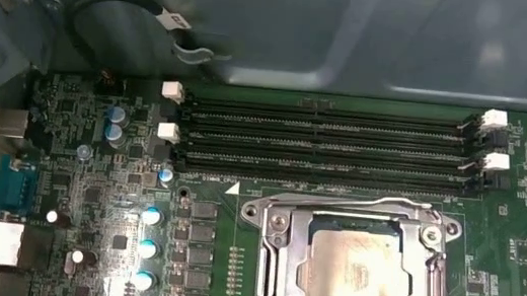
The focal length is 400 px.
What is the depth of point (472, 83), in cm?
18.3
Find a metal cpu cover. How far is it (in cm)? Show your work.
Position in the image: (352, 269)
Opposite edges: (256, 278), (444, 285)
Apparent span = sqrt((444 - 256)^2 + (285 - 278)^2) = 188 px
True span: about 8.3 cm
Distance = focal length * true span / apparent span = 400 * 8.3 / 188 = 17.7 cm
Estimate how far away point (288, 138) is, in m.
0.192
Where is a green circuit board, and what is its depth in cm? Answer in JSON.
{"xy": [500, 264], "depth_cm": 18.4}
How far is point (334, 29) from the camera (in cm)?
15.8
